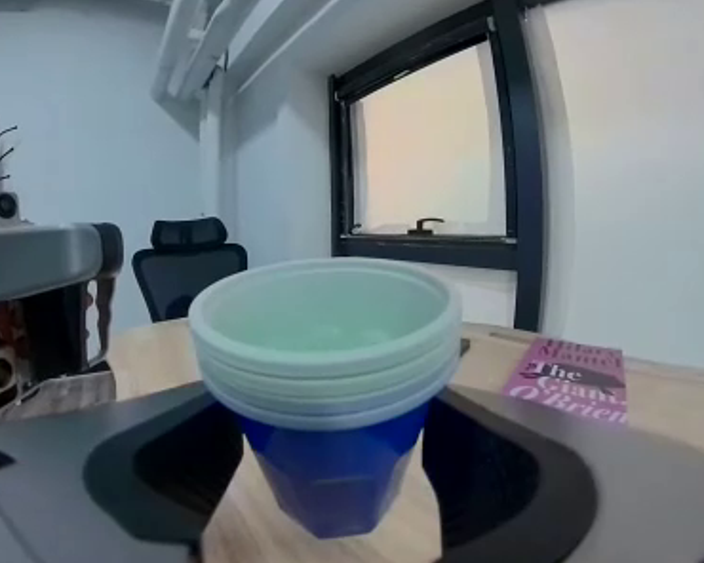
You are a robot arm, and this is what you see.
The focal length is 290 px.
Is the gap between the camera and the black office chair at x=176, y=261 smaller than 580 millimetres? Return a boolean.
false
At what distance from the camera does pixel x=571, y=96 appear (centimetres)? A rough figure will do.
That's 66 centimetres.
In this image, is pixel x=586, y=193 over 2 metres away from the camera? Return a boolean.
false
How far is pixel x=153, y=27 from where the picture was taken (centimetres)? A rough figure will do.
That's 143 centimetres.
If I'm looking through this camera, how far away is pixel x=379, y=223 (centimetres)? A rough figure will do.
I'd say 138 centimetres.
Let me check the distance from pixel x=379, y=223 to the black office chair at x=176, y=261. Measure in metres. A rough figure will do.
Roughly 0.97 metres in a straight line.
